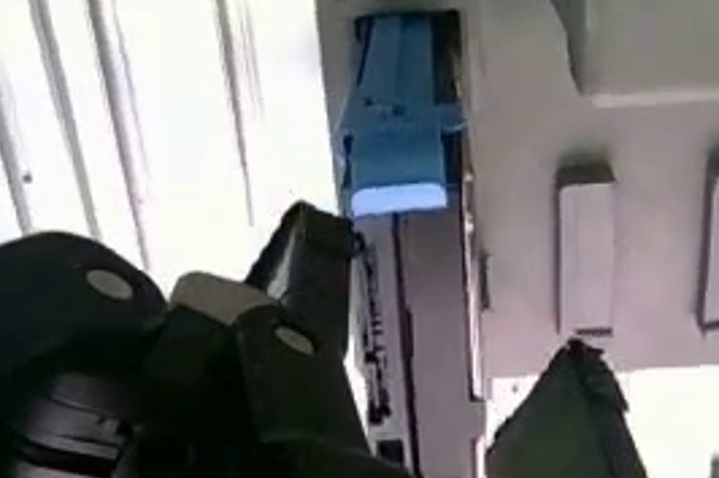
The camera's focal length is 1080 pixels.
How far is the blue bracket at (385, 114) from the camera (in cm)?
21.2
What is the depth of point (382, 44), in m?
0.262
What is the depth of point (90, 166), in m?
0.357
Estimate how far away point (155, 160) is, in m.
0.354
